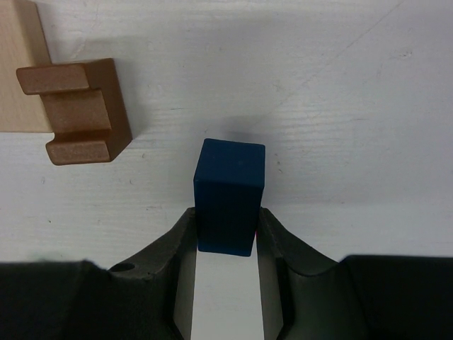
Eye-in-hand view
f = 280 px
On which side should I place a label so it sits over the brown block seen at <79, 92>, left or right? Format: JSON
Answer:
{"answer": "left"}
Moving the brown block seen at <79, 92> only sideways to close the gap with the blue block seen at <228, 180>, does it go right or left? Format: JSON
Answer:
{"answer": "right"}
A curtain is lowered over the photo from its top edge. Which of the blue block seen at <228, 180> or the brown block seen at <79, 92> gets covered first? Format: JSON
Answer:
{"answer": "the brown block"}
